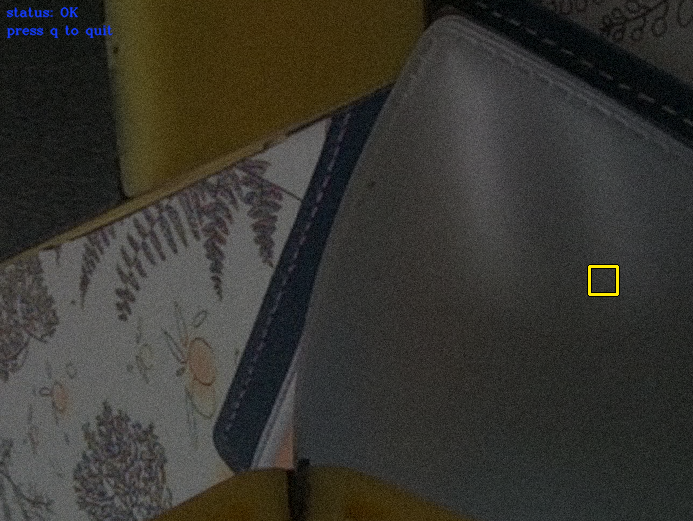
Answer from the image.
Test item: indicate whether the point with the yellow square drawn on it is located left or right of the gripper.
right
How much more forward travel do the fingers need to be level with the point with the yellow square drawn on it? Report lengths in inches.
approx. 0.8 inches
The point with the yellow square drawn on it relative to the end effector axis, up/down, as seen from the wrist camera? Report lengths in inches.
up by 0.7 inches
